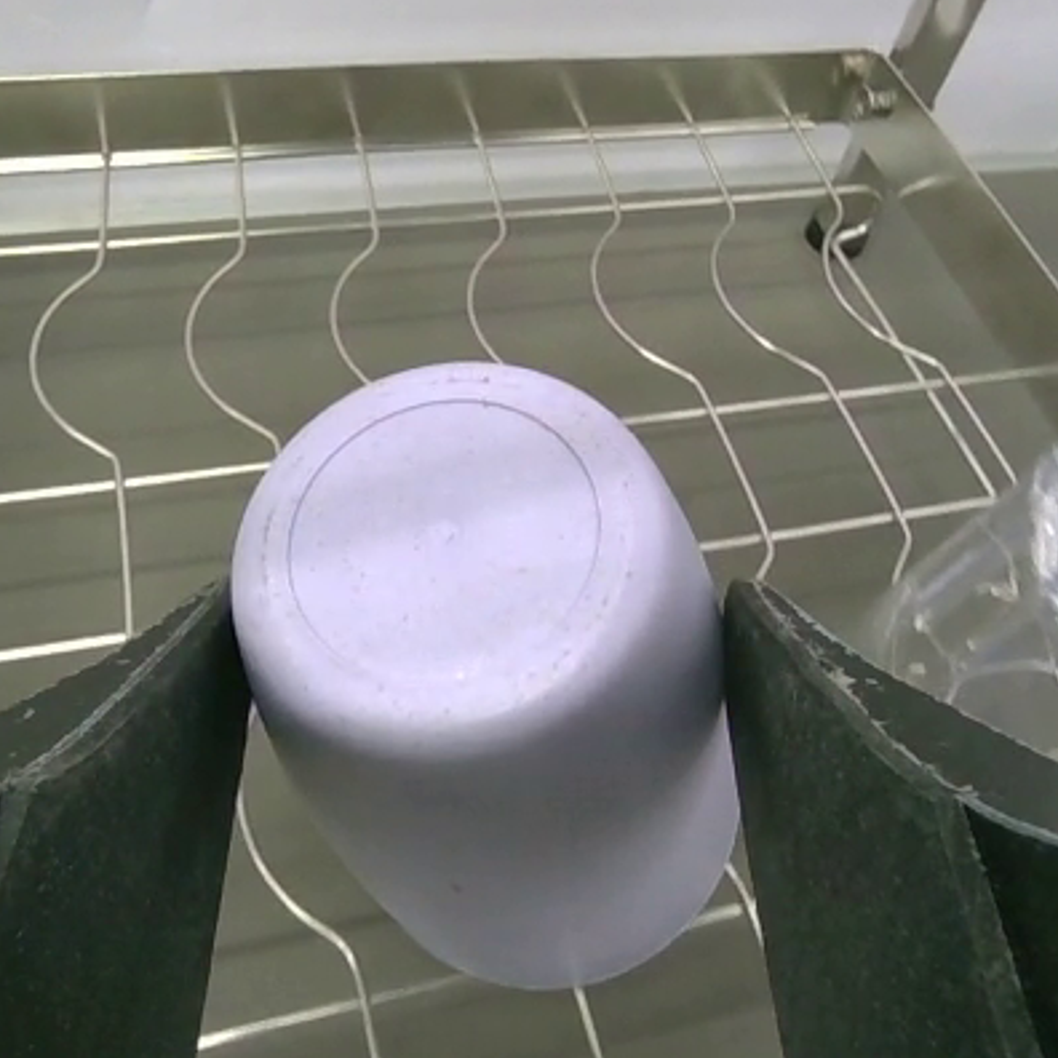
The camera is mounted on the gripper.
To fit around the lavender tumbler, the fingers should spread 58 mm.
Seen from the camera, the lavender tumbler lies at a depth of 120 mm.
